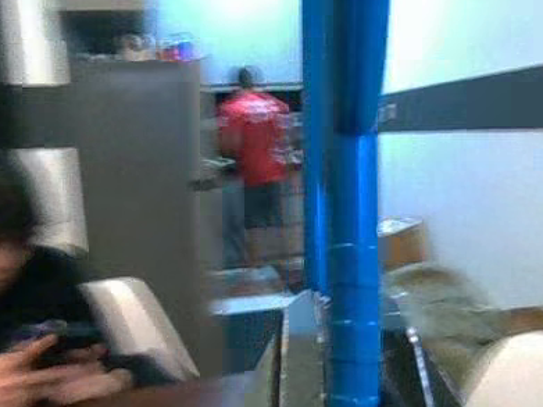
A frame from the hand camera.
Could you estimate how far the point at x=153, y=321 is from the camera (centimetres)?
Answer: 133.9 centimetres
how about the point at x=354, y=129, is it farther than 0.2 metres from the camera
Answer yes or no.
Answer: No
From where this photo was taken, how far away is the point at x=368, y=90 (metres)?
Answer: 0.065 metres
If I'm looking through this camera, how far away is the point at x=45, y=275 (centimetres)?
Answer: 103.1 centimetres
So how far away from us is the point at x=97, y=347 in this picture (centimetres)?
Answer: 83.8 centimetres
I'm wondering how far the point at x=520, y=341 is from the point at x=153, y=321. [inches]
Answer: 32.9 inches
